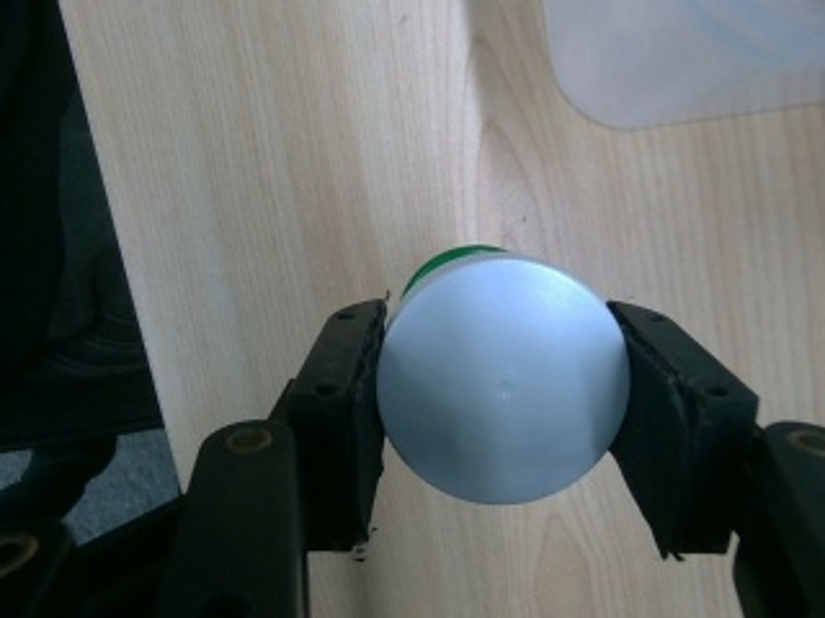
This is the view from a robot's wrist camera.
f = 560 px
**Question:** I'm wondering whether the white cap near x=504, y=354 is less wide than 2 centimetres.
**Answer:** No

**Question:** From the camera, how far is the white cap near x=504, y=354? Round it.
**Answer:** 8 centimetres

